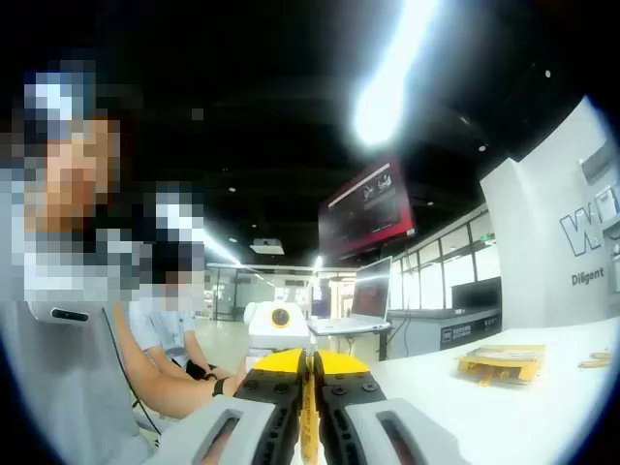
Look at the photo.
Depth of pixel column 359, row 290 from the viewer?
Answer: 0.98m.
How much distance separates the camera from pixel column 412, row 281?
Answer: 4.80m.
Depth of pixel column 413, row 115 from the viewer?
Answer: 1.65m.
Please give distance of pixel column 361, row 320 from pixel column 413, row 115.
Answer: 2.10m.
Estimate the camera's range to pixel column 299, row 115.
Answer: 1.76m.
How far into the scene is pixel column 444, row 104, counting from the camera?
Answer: 1.41m.
